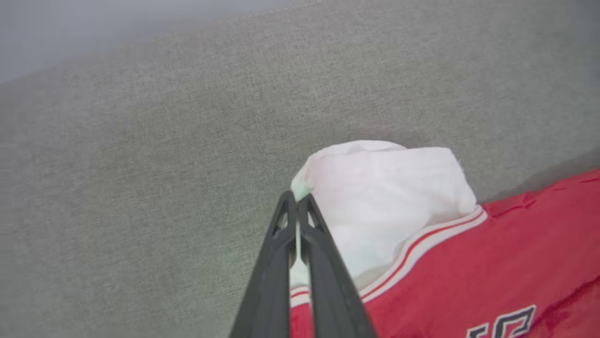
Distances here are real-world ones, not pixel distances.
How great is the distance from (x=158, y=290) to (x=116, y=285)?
0.03m

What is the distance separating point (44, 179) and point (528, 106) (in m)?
0.45

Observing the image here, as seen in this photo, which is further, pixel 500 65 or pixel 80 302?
pixel 500 65

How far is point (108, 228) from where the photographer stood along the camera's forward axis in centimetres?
17.6

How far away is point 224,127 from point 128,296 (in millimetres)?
151

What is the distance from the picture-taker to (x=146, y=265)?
0.576ft

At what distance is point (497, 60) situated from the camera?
213 millimetres

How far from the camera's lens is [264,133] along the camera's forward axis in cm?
19.3

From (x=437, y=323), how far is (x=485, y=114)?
0.630 feet

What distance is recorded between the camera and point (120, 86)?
18.8cm

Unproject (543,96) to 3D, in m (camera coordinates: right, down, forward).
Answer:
(0.254, -0.066, 0.223)

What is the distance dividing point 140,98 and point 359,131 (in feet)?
0.61

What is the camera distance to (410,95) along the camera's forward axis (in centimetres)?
21.1

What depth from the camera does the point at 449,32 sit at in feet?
0.68

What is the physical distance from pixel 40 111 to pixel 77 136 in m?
0.04

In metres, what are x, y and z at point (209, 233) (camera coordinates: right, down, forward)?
(-0.069, 0.057, 0.181)

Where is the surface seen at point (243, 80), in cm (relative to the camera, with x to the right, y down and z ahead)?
(-4.6, -6.9, 19.7)

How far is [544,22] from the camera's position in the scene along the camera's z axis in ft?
0.69

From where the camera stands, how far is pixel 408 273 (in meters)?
0.18
